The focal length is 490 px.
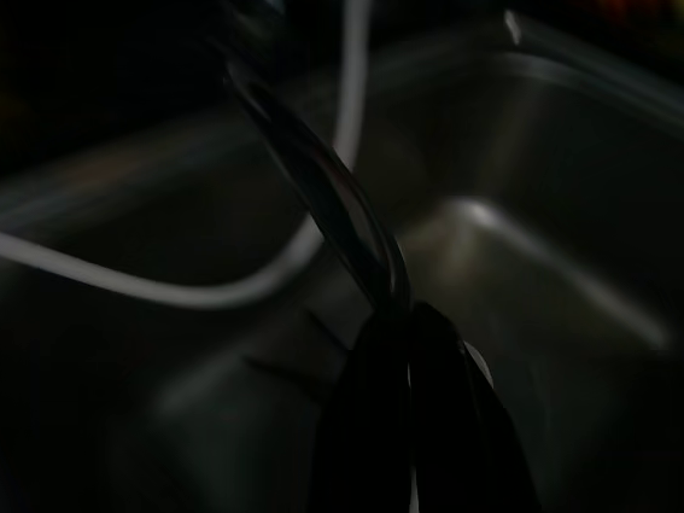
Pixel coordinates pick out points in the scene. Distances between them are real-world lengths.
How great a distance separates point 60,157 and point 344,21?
19.9 centimetres

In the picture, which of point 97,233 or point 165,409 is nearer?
point 97,233

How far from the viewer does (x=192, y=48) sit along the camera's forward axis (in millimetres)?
321

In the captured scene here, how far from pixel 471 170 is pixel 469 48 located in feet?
0.42

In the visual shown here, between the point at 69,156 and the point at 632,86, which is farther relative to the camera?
the point at 632,86

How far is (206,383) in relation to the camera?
388 mm

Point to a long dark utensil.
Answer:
(325,194)

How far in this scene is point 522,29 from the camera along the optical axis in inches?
18.12

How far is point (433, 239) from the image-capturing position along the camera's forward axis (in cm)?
52.1

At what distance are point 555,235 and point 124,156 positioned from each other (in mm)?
428

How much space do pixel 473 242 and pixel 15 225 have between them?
0.42m

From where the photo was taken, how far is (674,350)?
1.539 ft

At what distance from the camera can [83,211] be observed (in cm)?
25.8

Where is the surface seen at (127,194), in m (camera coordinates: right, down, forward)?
(-0.119, -0.034, 0.271)

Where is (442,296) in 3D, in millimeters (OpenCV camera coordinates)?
(100, 39, 484)

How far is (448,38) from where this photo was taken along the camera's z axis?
418mm

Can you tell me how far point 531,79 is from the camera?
1.462ft

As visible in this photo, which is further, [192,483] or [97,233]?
[192,483]
